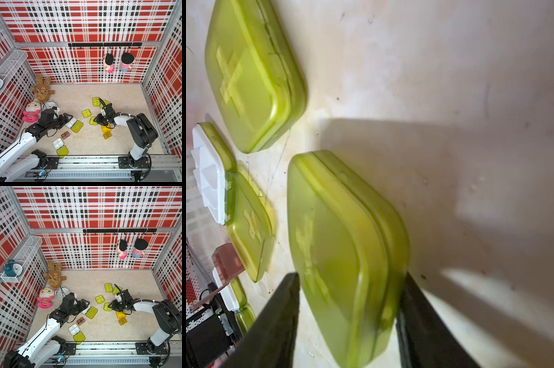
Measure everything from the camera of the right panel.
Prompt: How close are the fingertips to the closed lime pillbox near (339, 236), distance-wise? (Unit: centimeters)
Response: 2.9cm

